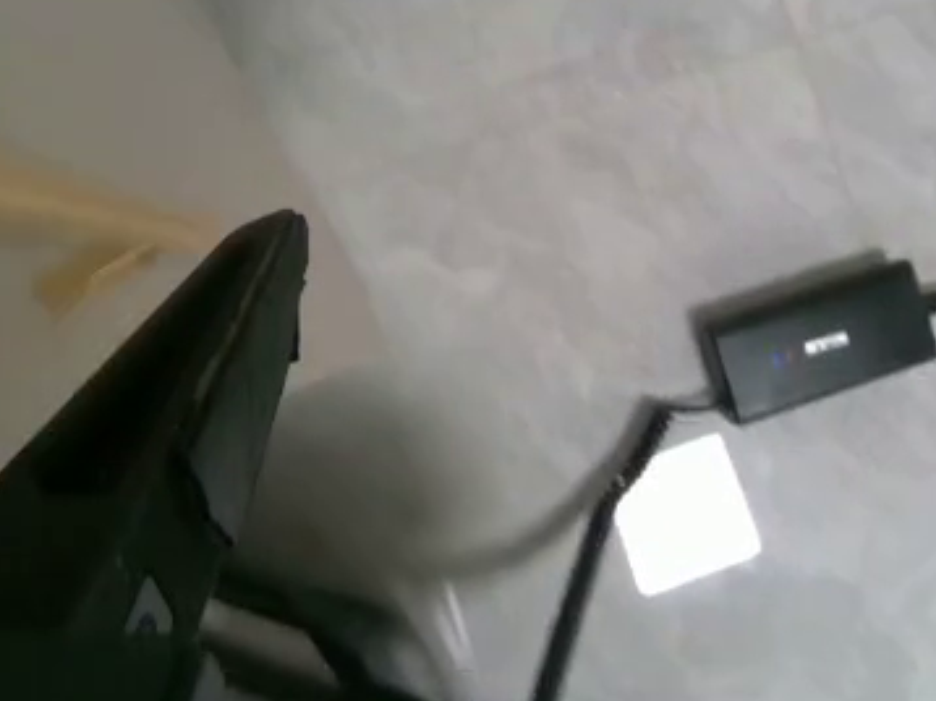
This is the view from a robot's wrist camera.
(1) If the white square were pushed sideways toward the image's middle, would it go left or right? Format: JSON
Solution: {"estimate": "left"}
(2) Splitting the photo down the middle, which half would be safe to throw away if the small black box near (798, 341) is needed, left or right? Format: JSON
Solution: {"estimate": "left"}
(3) If this photo were printed and then turned round through a full circle, which side would the white square be on, right or left? Format: JSON
Solution: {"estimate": "right"}
